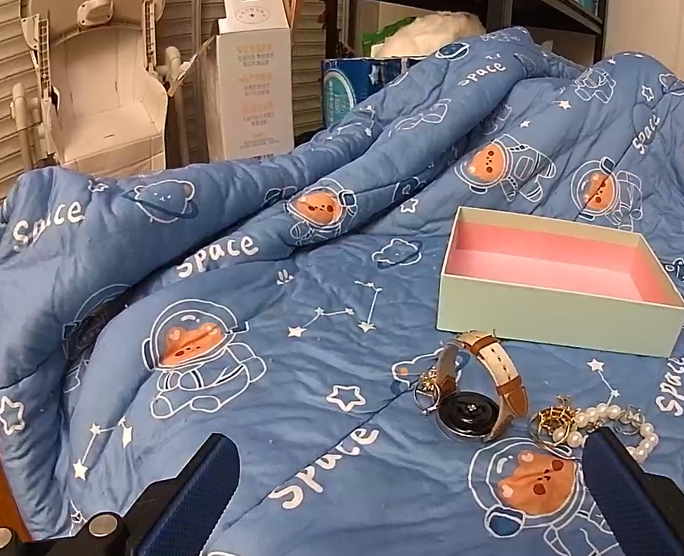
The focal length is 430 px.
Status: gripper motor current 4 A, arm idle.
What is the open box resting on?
a blue quilt

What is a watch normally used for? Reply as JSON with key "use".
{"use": "telling the time"}

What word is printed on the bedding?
Space

Distance from camera to the white carton at x=254, y=75: does it exceed 80 cm? (Y/N)
N.

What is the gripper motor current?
4 A

